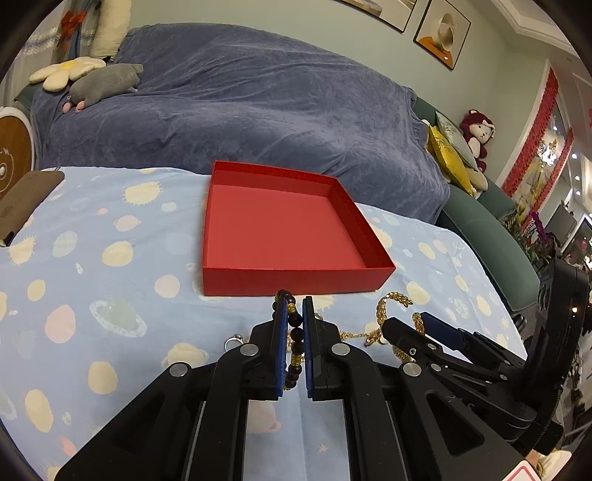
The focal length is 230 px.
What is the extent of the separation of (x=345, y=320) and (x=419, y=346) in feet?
0.48

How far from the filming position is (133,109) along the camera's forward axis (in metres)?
0.60

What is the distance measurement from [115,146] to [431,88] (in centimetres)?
218.0

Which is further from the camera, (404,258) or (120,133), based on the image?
(120,133)

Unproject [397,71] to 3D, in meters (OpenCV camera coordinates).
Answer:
(0.759, -1.345, 1.234)

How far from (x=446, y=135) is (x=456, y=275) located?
55.31 inches

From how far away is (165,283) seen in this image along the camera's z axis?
0.735 feet

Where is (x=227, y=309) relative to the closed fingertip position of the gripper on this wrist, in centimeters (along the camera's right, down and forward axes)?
(-7.4, 3.0, 10.2)

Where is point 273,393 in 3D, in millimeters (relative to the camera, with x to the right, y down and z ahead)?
(-8, 47, 63)

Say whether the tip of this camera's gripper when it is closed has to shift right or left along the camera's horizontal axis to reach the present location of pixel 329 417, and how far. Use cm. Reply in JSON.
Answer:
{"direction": "right", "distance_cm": 3.1}

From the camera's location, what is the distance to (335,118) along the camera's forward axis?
108.1 centimetres

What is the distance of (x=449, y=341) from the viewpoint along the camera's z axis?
0.16 meters

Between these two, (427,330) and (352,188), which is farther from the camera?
(352,188)

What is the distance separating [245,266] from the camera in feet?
0.93

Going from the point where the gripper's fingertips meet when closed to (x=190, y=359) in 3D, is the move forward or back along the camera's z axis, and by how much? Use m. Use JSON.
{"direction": "forward", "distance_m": 0.048}

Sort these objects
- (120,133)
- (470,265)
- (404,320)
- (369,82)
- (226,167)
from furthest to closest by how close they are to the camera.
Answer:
(369,82)
(120,133)
(470,265)
(226,167)
(404,320)

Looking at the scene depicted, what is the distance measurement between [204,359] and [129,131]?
87.6 cm

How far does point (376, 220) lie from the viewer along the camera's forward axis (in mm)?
493

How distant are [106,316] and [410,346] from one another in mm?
275

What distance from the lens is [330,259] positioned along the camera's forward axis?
0.34 m

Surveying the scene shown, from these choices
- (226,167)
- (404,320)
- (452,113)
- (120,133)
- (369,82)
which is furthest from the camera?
(452,113)

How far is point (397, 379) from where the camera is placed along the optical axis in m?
0.06

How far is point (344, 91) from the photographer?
43.64 inches

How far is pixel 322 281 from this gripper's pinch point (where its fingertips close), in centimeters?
13.6

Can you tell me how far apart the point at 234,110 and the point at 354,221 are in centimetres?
76.4

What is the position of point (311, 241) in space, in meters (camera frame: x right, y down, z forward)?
(0.022, -0.011, 0.358)

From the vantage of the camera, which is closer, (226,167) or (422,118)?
(226,167)
